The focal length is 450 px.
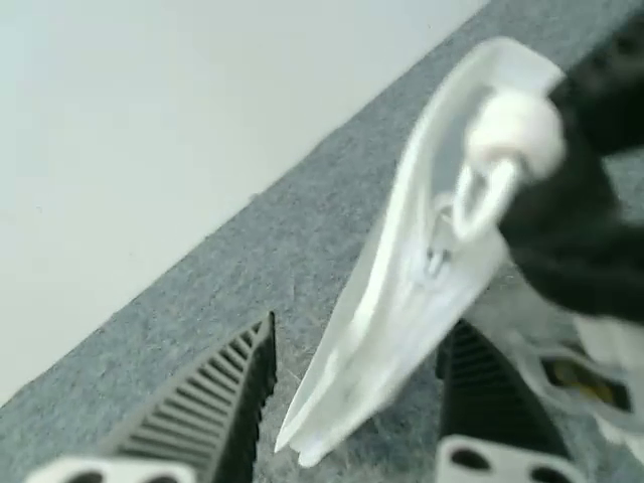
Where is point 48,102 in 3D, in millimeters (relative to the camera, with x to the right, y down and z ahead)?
(-215, -111, 361)

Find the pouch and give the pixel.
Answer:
(403, 292)

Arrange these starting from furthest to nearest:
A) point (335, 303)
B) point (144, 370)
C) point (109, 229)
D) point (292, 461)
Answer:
point (109, 229) > point (144, 370) > point (335, 303) > point (292, 461)

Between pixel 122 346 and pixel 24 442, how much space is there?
0.099 m

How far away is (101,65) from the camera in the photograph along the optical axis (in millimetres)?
374

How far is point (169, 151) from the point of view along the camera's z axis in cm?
43.7

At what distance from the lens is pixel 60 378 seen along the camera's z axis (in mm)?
379

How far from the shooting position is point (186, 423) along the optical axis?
0.272 feet

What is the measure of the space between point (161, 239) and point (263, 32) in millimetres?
228

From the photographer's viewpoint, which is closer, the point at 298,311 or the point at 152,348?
the point at 298,311

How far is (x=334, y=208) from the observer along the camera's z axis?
37.2 cm

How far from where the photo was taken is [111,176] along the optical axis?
413mm

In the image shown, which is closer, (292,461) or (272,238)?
(292,461)

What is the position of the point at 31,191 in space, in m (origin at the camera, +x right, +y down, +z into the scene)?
(-0.240, -0.042, 0.379)

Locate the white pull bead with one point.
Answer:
(512, 130)

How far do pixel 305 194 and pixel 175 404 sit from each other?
1.047ft

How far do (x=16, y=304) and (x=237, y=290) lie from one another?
0.698ft

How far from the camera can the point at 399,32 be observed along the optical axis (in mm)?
514

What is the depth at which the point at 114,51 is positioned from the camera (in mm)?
376
